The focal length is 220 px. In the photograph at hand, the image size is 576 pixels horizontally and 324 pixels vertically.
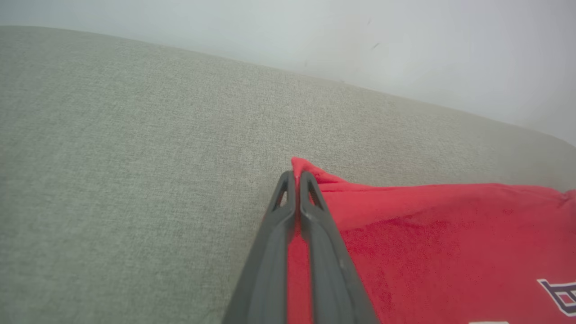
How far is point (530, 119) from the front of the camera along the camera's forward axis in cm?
55.6

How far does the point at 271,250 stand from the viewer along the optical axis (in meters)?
0.066

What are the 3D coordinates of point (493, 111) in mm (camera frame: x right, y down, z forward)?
(526, -152, 537)

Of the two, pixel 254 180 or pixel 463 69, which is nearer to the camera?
pixel 254 180

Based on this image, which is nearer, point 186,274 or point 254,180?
point 186,274

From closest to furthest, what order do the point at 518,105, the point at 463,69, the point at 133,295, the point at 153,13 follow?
1. the point at 133,295
2. the point at 153,13
3. the point at 463,69
4. the point at 518,105

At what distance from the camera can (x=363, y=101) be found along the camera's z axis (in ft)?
0.902

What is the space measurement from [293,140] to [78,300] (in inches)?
6.76

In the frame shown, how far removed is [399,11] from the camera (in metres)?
0.367

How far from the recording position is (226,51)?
0.422 m

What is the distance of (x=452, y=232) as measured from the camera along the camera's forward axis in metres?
0.179

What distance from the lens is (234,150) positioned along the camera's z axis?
0.572ft

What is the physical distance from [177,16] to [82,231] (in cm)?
40.2

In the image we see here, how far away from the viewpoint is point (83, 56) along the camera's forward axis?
0.695ft

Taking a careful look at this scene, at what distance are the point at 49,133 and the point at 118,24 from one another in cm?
35.6

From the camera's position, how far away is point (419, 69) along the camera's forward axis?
45.3 cm

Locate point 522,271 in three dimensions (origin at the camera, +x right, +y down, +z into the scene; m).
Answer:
(0.201, 0.087, 0.175)

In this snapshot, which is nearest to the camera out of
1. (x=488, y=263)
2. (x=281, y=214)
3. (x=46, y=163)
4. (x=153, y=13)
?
(x=281, y=214)

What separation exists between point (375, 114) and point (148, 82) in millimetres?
245

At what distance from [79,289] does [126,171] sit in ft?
0.237

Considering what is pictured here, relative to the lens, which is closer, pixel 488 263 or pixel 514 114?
pixel 488 263

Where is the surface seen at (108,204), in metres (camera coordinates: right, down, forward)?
(-0.111, 0.021, 0.130)

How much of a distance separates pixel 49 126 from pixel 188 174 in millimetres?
113
